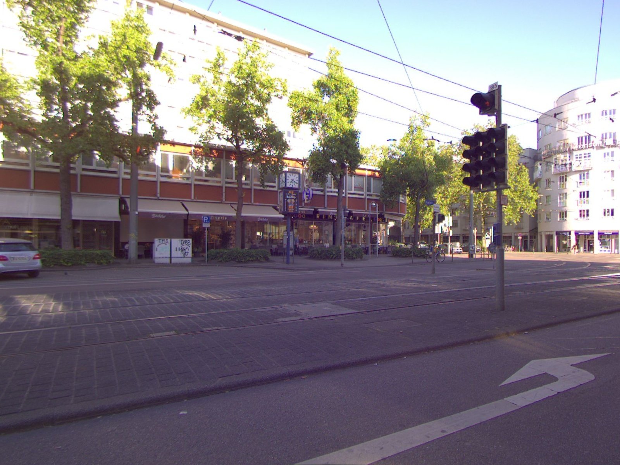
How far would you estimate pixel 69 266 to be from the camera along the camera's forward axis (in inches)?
736

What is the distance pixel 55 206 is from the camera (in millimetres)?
23203

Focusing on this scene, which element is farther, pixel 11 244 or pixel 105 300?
pixel 11 244

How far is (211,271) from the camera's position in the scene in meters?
18.4

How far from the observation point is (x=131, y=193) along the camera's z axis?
22.1 meters

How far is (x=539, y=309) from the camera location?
7.04 metres

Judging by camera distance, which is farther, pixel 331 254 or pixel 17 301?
pixel 331 254

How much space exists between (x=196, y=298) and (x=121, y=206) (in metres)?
21.3

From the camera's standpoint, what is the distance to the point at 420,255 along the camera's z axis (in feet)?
102

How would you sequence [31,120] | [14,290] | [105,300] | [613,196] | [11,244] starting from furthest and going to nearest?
[613,196]
[31,120]
[11,244]
[14,290]
[105,300]

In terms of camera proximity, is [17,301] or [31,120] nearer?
[17,301]

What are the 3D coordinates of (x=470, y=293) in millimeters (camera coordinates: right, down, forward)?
(4002, 1461, 9291)

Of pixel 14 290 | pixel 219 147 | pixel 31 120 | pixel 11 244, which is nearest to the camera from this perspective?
pixel 14 290

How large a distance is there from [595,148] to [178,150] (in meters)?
60.2

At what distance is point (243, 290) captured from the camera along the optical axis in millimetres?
9847

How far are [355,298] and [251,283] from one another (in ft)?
13.4

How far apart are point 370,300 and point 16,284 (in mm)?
11447

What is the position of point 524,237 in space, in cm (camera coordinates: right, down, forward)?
(4149, 86, 7145)

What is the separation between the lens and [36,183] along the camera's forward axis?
76.5 feet

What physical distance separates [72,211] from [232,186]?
33.6 ft

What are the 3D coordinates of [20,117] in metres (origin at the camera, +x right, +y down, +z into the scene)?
(-13.77, -5.24, 19.06)

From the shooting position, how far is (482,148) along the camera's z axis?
277 inches

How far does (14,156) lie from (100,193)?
15.0 feet
